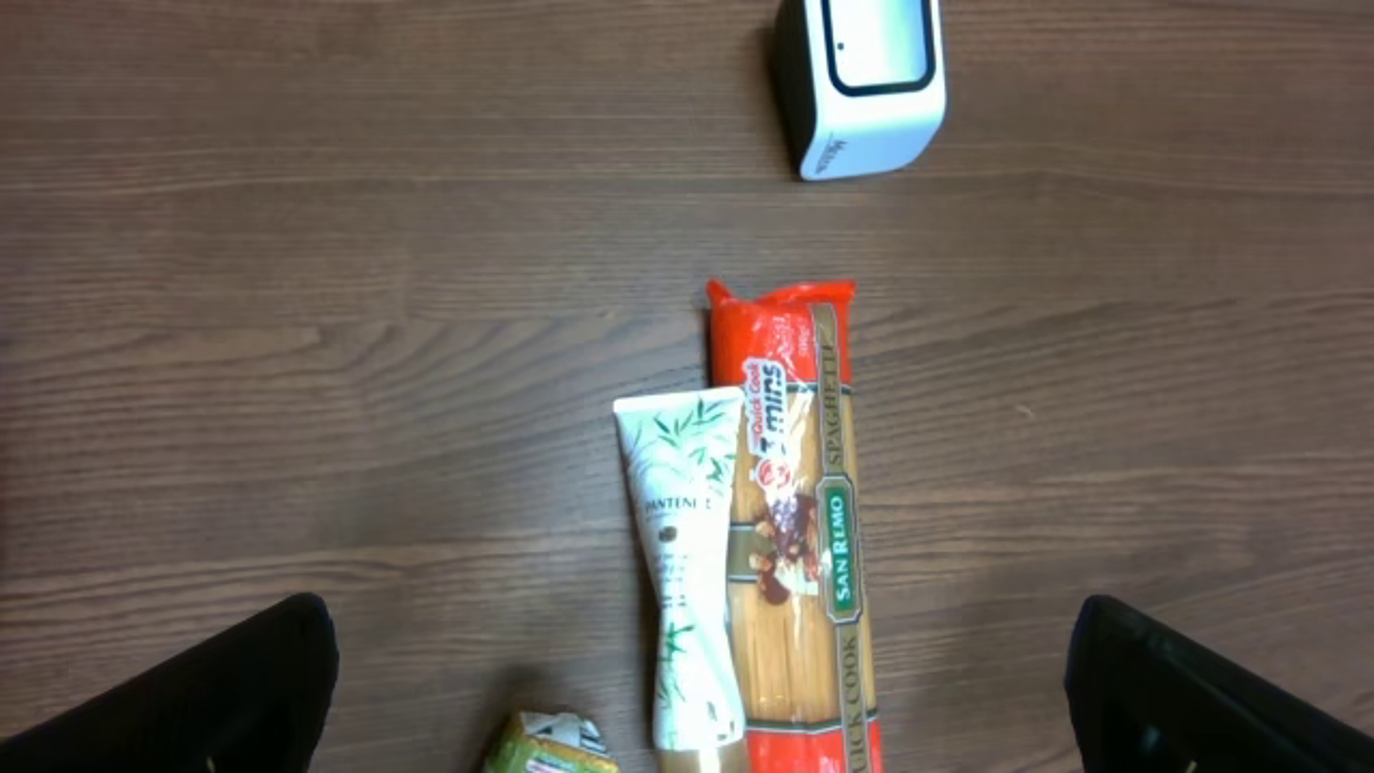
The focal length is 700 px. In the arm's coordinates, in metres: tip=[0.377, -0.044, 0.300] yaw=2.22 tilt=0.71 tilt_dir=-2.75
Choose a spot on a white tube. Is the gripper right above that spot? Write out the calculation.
White tube: at (679, 428)
Spot straight below the gripper: (568, 567)
Offset right in the picture ≈ 0.055 m
Offset up in the picture ≈ 0.076 m
Picture right, in the arm's axes = (cos(yaw), sin(yaw)) = (cos(2.22), sin(2.22)) = (-0.605, 0.797)
Picture up, in the arm's axes = (-sin(yaw), cos(yaw)) = (-0.797, -0.605)
Move = offset right * picture right + offset up * picture up = 0.055 * (-0.605, 0.797) + 0.076 * (-0.797, -0.605) = (-0.094, -0.002) m
Goal = tip + move = (0.377, -0.044) + (-0.094, -0.002) = (0.283, -0.046) m
Distance to move = sqrt((-0.094)^2 + (-0.002)^2) = 0.094 m
Lined up (within 0.02 m)? 0.094 >= 0.02, so no
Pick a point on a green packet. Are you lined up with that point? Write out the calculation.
Green packet: at (550, 741)
Spot straight below the gripper: (568, 567)
Offset right in the picture ≈ -0.007 m
Offset up in the picture ≈ -0.081 m
Picture right, in the arm's axes = (cos(yaw), sin(yaw)) = (cos(2.22), sin(2.22)) = (-0.605, 0.797)
Picture up, in the arm's axes = (-sin(yaw), cos(yaw)) = (-0.797, -0.605)
Move = offset right * picture right + offset up * picture up = -0.007 * (-0.605, 0.797) + (-0.081) * (-0.797, -0.605) = (0.069, 0.043) m
Goal = tip + move = (0.377, -0.044) + (0.069, 0.043) = (0.446, -0.001) m
Distance to move = sqrt(0.069^2 + 0.043^2) = 0.081 m
Lined up (within 0.02 m)? 0.081 >= 0.02, so no
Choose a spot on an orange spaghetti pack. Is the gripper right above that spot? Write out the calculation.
Orange spaghetti pack: at (780, 333)
Spot straight below the gripper: (568, 567)
Offset right in the picture ≈ 0.111 m
Offset up in the picture ≈ 0.132 m
Picture right, in the arm's axes = (cos(yaw), sin(yaw)) = (cos(2.22), sin(2.22)) = (-0.605, 0.797)
Picture up, in the arm's axes = (-sin(yaw), cos(yaw)) = (-0.797, -0.605)
Move = offset right * picture right + offset up * picture up = 0.111 * (-0.605, 0.797) + 0.132 * (-0.797, -0.605) = (-0.172, 0.009) m
Goal = tip + move = (0.377, -0.044) + (-0.172, 0.009) = (0.205, -0.035) m
Distance to move = sqrt((-0.172)^2 + 0.009^2) = 0.172 m
Lined up (within 0.02 m)? 0.172 >= 0.02, so no
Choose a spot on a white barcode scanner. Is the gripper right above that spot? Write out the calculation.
White barcode scanner: at (855, 46)
Spot straight below the gripper: (568, 567)
Offset right in the picture ≈ 0.149 m
Offset up in the picture ≈ 0.302 m
Picture right, in the arm's axes = (cos(yaw), sin(yaw)) = (cos(2.22), sin(2.22)) = (-0.605, 0.797)
Picture up, in the arm's axes = (-sin(yaw), cos(yaw)) = (-0.797, -0.605)
Move = offset right * picture right + offset up * picture up = 0.149 * (-0.605, 0.797) + 0.302 * (-0.797, -0.605) = (-0.331, -0.064) m
Goal = tip + move = (0.377, -0.044) + (-0.331, -0.064) = (0.046, -0.108) m
Distance to move = sqrt((-0.331)^2 + (-0.064)^2) = 0.337 m
Lined up (within 0.02 m)? 0.337 >= 0.02, so no
